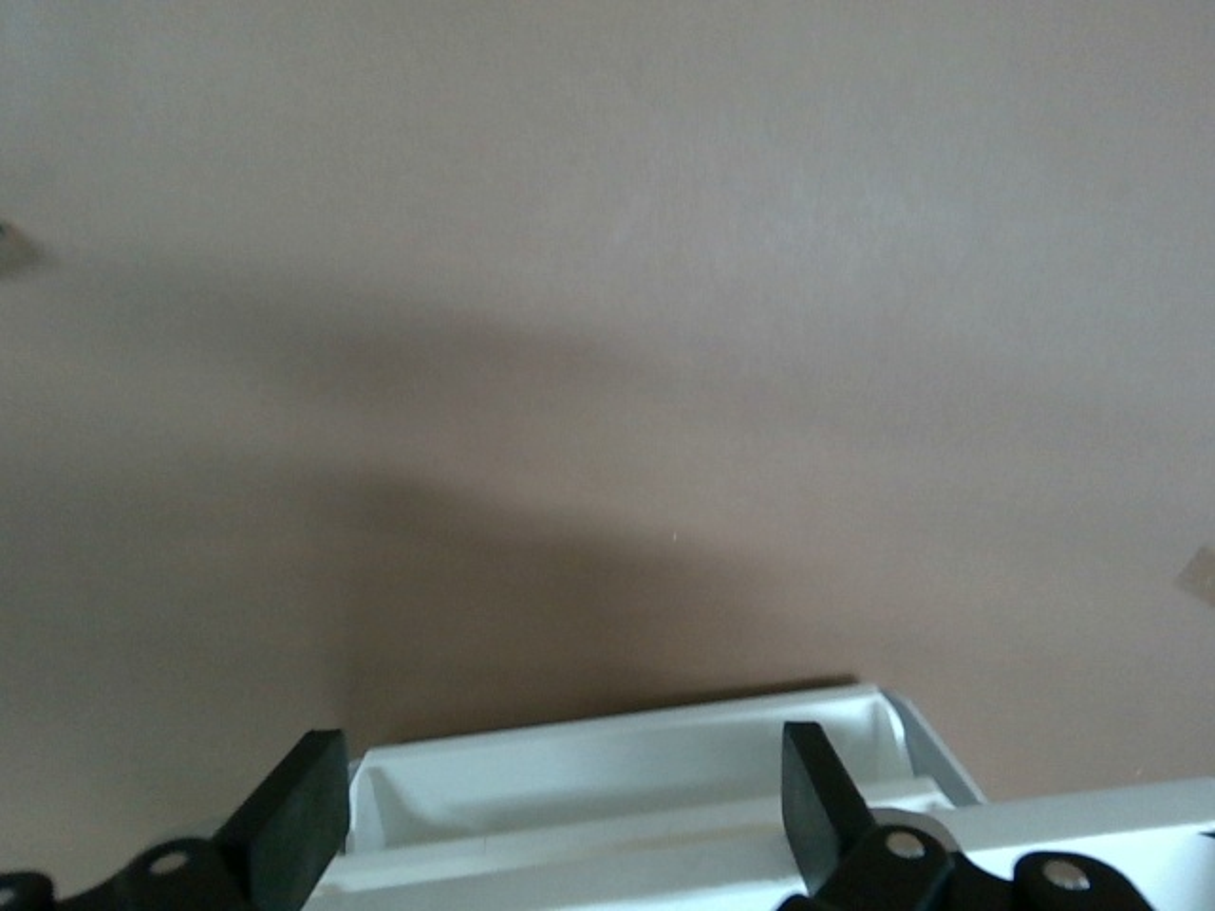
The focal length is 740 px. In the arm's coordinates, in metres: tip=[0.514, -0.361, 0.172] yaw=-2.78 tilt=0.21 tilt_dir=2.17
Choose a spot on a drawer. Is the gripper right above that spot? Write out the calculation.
Drawer: at (627, 796)
Going straight down, the gripper lands at: (570, 490)
Error right in the image ≈ 0.021 m
Error up in the image ≈ -0.144 m
Image right, in the arm's axes = (cos(yaw), sin(yaw)) = (cos(-2.78), sin(-2.78)) = (-0.935, -0.354)
Image up, in the arm's axes = (-sin(yaw), cos(yaw)) = (0.354, -0.935)
Move = error right · image right + error up · image up = 0.021 · (-0.935, -0.354) + (-0.144) · (0.354, -0.935) = (-0.071, 0.127) m
New position = tip + move = (0.514, -0.361) + (-0.071, 0.127) = (0.443, -0.234) m
Distance to move = √((-0.071)² + 0.127²) = 0.145 m
Lined up (within 0.02 m)? 0.145 ≥ 0.02, so no
